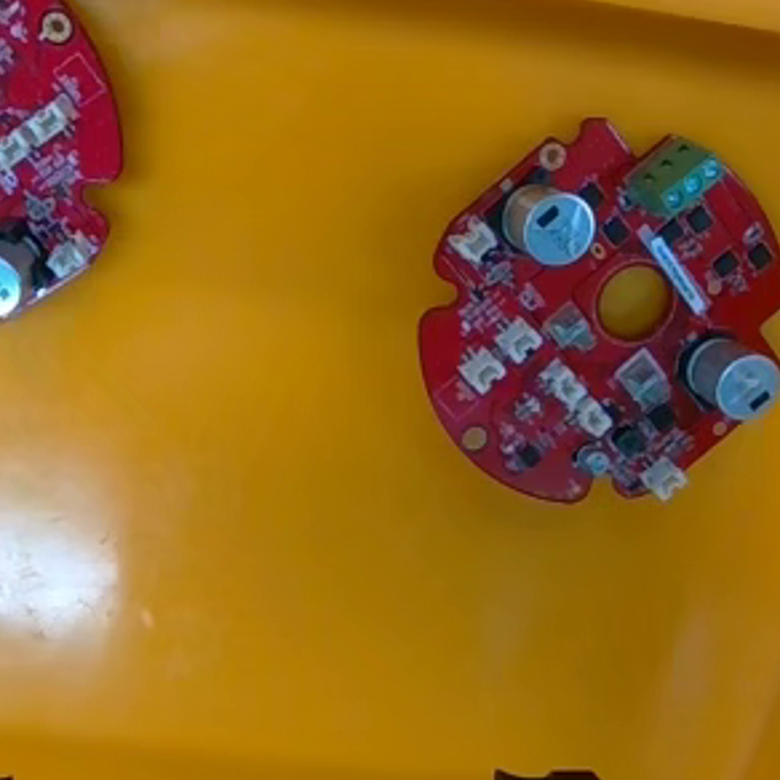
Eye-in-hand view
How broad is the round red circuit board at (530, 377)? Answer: That'd be about 9.0 cm.
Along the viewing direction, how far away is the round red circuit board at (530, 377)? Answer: I'd estimate 25.0 cm.
